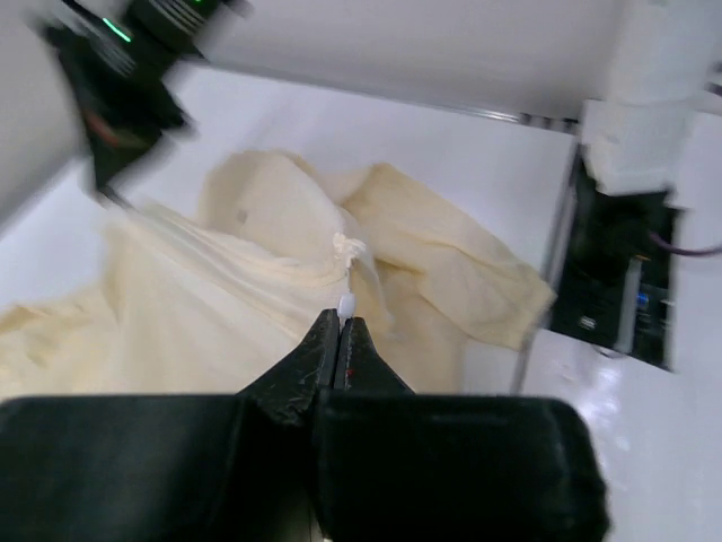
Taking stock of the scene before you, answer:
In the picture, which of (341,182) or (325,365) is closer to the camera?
(325,365)

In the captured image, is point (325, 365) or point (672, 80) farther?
point (672, 80)

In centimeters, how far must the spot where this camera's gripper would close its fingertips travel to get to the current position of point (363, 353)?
4.3

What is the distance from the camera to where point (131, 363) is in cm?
44.8

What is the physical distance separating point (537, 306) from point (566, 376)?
0.079 m

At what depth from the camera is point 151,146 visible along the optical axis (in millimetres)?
351

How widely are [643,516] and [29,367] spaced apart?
0.612 m

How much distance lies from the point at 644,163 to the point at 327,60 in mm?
584

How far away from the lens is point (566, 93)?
64.8 centimetres

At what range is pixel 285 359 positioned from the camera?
0.338 ft

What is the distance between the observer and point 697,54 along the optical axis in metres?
0.274

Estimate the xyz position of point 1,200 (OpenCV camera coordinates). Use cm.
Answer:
(-52.0, -10.8, 63.4)

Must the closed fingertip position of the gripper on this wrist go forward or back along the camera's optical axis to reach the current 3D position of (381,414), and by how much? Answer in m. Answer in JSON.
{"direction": "back", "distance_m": 0.116}

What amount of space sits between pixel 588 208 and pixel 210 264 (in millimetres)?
356

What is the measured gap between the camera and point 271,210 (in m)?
0.522

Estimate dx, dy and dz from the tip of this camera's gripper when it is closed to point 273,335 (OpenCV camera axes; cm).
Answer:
(-7.3, 3.8, 25.2)

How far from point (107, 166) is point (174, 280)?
0.133 m

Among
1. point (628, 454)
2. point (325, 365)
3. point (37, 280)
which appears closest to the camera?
point (325, 365)

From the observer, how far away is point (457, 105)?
0.679 m

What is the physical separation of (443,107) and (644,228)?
0.377m

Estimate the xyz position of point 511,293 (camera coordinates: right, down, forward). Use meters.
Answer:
(0.164, 0.019, 0.482)

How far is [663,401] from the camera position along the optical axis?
0.406 meters

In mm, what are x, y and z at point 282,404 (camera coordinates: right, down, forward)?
(-13, 22, 76)

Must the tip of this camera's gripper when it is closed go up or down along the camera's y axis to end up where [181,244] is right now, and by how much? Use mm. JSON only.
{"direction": "up", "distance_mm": 47}

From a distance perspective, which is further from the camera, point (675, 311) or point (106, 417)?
point (675, 311)

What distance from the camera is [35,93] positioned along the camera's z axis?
63.4cm

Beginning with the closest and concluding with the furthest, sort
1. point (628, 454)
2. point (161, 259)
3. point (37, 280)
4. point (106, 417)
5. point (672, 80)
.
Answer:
1. point (106, 417)
2. point (672, 80)
3. point (628, 454)
4. point (161, 259)
5. point (37, 280)
